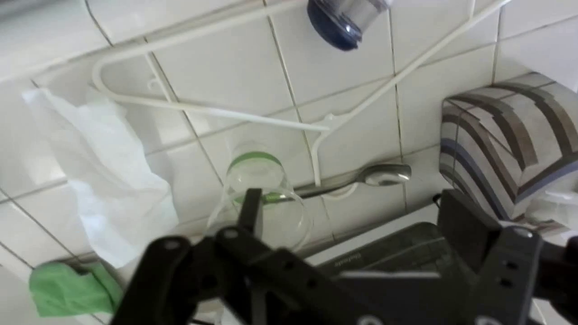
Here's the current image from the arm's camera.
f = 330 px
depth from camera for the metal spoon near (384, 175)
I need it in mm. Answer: The distance from the camera to the metal spoon near (384, 175) is 409mm.
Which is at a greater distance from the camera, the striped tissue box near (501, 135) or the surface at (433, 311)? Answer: Of the striped tissue box near (501, 135) and the surface at (433, 311), the more distant from the viewpoint is the striped tissue box near (501, 135).
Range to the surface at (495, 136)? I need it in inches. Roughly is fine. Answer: The surface at (495, 136) lies at roughly 12in from the camera.
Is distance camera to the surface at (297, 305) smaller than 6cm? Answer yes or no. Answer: No
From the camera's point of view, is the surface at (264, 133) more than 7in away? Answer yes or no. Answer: Yes
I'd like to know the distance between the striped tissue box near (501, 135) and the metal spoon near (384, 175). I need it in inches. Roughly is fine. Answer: The segment joining the striped tissue box near (501, 135) and the metal spoon near (384, 175) has a length of 5in.
